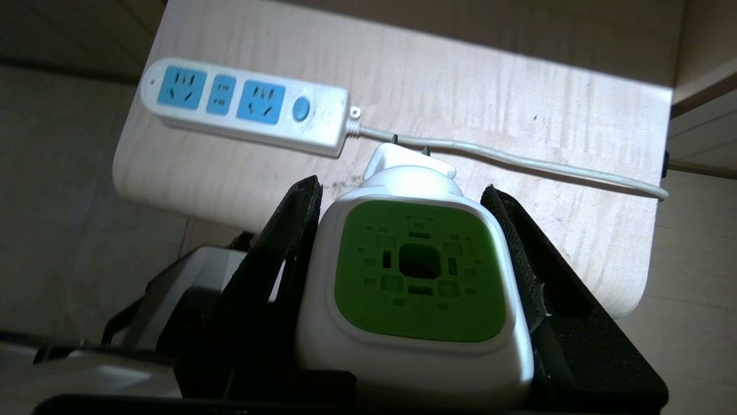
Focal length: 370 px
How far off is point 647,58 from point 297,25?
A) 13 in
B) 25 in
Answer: A
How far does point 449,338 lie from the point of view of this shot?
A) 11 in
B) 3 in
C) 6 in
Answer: B
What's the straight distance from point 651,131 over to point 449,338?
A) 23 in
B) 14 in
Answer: B
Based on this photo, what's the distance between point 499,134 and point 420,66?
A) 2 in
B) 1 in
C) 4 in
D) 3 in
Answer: C
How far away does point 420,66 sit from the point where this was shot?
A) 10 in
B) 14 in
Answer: B
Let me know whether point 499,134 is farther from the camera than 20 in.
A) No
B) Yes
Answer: A
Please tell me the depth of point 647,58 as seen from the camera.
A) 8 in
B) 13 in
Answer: B
